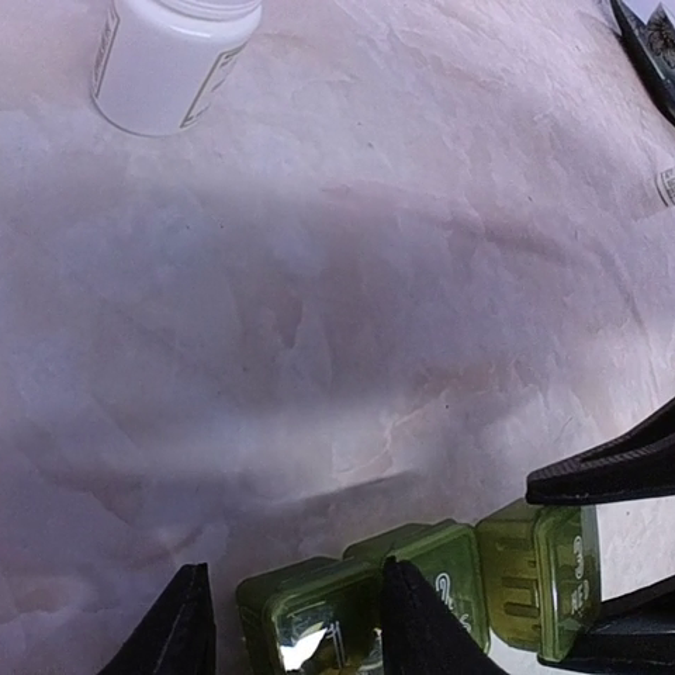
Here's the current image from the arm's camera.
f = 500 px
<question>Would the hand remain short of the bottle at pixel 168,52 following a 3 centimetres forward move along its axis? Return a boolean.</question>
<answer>True</answer>
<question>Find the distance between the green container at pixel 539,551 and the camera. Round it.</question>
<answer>I'd estimate 10 centimetres.</answer>
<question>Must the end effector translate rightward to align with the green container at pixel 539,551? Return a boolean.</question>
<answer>True</answer>
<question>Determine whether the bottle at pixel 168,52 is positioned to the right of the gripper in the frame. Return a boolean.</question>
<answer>False</answer>
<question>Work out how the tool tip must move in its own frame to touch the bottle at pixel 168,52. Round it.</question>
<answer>The gripper should go 3 centimetres left, 10 centimetres up and 5 centimetres forward.</answer>
